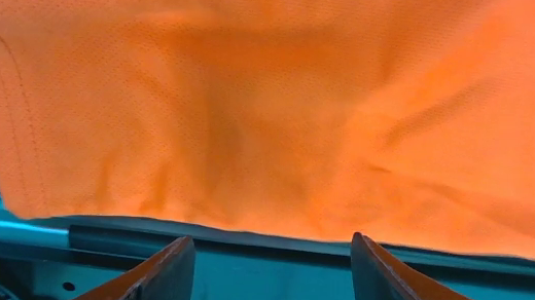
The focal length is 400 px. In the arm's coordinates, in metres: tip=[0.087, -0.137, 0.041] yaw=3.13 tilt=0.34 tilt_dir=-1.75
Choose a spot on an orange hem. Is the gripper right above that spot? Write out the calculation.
Orange hem: at (280, 135)
Spot straight below the gripper: (265, 198)
Error right in the image: about 0.007 m
Error up in the image: about 0.031 m
Image right, in the arm's axes = (cos(yaw), sin(yaw)) = (cos(3.13), sin(3.13)) = (-1.000, 0.012)
Image up, in the arm's axes = (-sin(yaw), cos(yaw)) = (-0.012, -1.000)
Move = error right * image right + error up * image up = 0.007 * (-1.000, 0.012) + 0.031 * (-0.012, -1.000) = (-0.007, -0.031) m
New position = tip + move = (0.087, -0.137) + (-0.007, -0.031) = (0.080, -0.168) m
Length of the move = sqrt((-0.007)^2 + (-0.031)^2) = 0.032 m
Lined up (within 0.02 m)? 0.032 >= 0.02, so no
